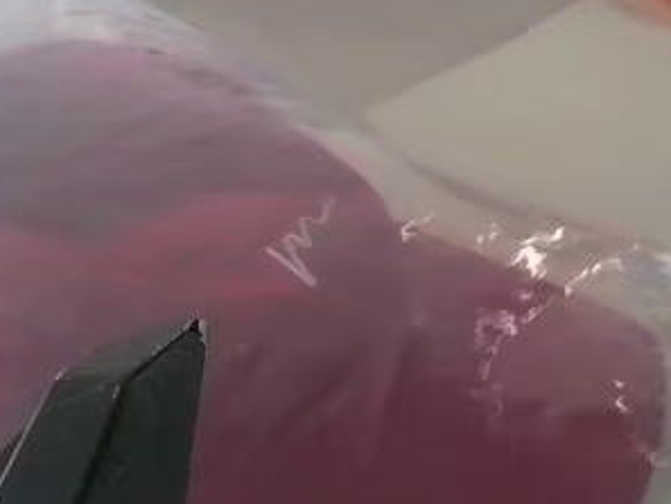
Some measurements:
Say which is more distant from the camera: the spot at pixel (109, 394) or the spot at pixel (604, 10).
The spot at pixel (604, 10).
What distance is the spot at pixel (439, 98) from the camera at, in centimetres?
Roughly 38.8 cm.
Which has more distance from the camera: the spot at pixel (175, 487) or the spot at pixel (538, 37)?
The spot at pixel (538, 37).
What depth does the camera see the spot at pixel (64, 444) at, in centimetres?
Roughly 7.2 cm.
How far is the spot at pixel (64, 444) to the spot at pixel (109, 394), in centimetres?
Roughly 0.7 cm.
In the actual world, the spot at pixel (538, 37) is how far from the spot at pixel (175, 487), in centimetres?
Roughly 39.7 cm.
